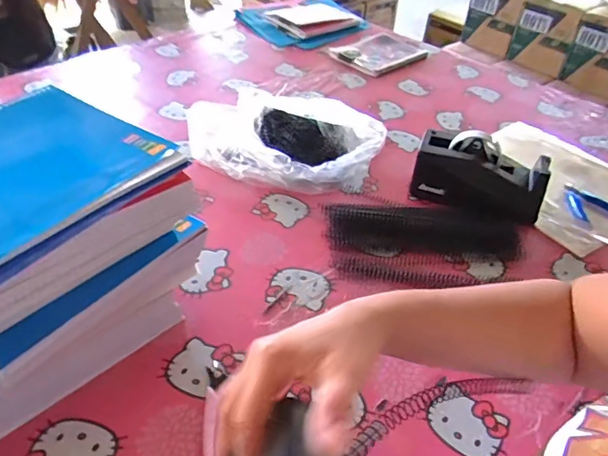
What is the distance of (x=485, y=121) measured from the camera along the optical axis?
1047mm

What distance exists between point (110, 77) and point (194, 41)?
0.293m

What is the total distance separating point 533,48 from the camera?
215.4 centimetres

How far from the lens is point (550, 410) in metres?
0.554

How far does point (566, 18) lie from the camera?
6.967ft

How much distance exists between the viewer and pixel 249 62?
118.6 cm

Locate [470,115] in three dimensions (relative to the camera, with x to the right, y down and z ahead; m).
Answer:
(0.355, -0.239, 1.060)

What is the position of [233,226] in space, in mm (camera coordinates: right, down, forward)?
(-106, -2, 752)

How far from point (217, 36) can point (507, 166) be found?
2.857ft

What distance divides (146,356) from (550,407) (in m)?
0.461

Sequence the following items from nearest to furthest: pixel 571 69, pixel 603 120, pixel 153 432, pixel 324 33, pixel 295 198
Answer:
pixel 153 432 < pixel 295 198 < pixel 603 120 < pixel 324 33 < pixel 571 69

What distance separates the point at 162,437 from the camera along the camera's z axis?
20.08 inches

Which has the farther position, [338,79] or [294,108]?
[338,79]

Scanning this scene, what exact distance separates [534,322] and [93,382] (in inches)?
18.00

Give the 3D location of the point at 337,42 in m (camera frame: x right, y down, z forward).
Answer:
(0.085, -0.479, 1.286)

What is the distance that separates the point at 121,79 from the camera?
1.039m

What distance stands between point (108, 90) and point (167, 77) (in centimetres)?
13.9

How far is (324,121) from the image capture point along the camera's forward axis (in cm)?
86.1

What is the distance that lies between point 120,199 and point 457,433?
41.6 cm

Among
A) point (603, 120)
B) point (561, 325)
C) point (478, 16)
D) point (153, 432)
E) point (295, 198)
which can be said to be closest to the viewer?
point (561, 325)

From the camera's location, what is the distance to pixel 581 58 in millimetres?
2117

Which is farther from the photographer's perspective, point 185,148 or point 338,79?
point 338,79

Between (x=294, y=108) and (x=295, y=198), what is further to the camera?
(x=294, y=108)
